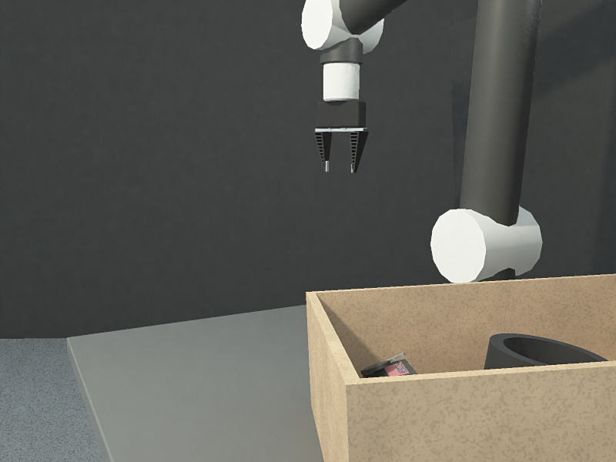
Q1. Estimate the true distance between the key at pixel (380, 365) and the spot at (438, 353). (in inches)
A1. 4.7

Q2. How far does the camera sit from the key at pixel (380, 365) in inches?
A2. 21.5

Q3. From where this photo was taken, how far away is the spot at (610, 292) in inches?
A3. 25.6

